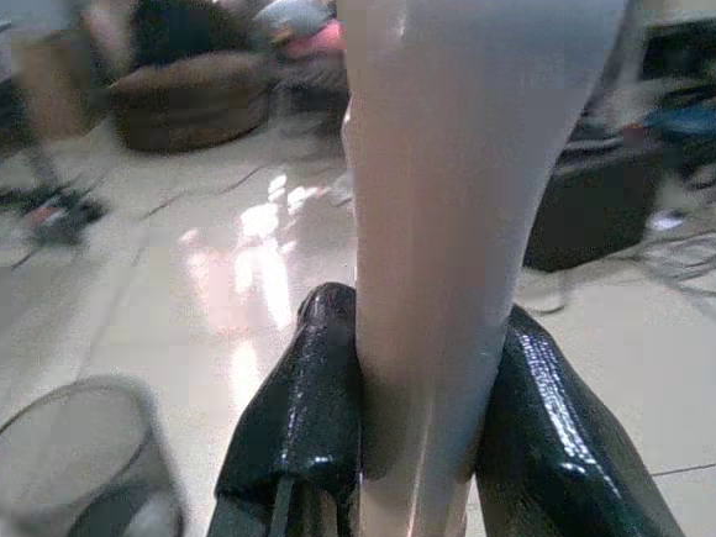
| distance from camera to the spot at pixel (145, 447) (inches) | 27 |
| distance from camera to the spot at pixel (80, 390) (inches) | 30 |
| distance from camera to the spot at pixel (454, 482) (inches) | 3 |
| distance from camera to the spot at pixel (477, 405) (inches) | 3 |
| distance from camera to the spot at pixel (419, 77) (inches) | 3 |
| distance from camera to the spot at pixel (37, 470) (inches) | 30 |
